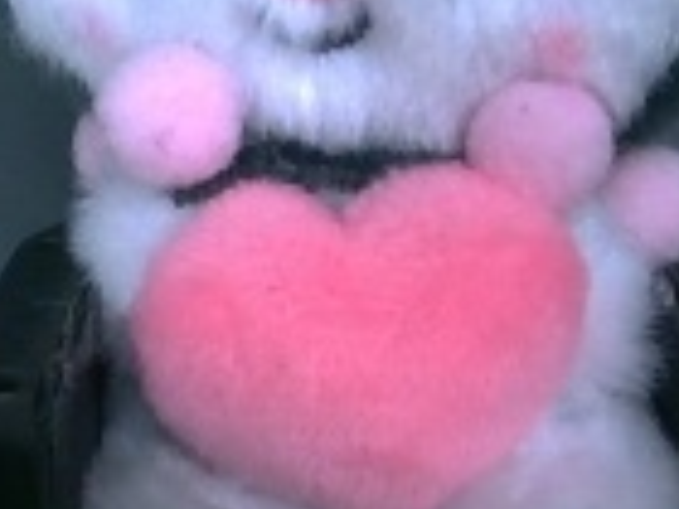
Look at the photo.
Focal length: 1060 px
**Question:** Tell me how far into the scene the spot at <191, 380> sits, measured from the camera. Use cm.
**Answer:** 6.2 centimetres

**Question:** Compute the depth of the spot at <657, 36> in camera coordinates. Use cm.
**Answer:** 6.1 centimetres

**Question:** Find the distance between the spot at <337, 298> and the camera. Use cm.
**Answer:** 6.1 centimetres

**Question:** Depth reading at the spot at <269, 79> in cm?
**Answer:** 6.3 centimetres

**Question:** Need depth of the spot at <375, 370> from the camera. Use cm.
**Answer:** 6.0 centimetres

